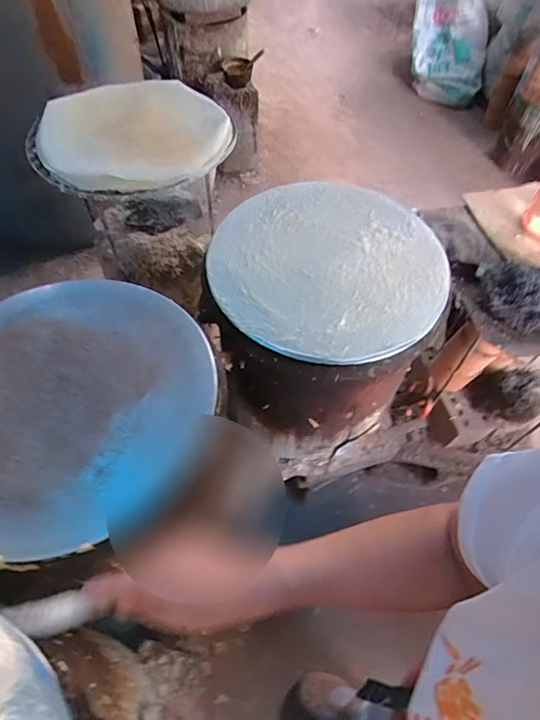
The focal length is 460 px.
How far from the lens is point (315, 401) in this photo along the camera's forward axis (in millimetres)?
737

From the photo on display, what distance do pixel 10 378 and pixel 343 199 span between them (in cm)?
59.4

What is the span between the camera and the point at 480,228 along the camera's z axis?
941 mm

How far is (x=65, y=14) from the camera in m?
1.441

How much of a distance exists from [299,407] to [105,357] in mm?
322

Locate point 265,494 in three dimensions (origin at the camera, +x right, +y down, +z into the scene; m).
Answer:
(-0.014, 0.385, 1.326)

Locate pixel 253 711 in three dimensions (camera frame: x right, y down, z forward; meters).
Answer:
(-0.038, 0.831, 1.096)

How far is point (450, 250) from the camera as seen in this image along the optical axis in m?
0.884

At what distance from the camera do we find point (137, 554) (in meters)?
0.486

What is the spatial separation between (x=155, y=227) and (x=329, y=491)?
875 mm

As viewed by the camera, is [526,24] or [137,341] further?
[526,24]

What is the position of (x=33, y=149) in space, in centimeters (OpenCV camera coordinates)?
(-45.6, -40.7, 89.5)

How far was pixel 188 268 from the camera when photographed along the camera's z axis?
109.5 centimetres

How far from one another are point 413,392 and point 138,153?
2.598 ft

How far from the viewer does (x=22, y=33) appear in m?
1.400

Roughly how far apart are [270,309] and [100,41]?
1423 mm

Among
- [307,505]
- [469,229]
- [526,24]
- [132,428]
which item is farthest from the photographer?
[526,24]

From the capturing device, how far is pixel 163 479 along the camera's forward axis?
1.735ft

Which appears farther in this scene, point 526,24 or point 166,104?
point 526,24

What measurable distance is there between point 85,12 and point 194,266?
3.472 feet

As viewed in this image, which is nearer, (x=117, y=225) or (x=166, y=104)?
(x=166, y=104)

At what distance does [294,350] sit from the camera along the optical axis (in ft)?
2.122

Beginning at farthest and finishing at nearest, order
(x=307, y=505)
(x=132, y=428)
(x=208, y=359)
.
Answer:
(x=307, y=505) > (x=208, y=359) > (x=132, y=428)
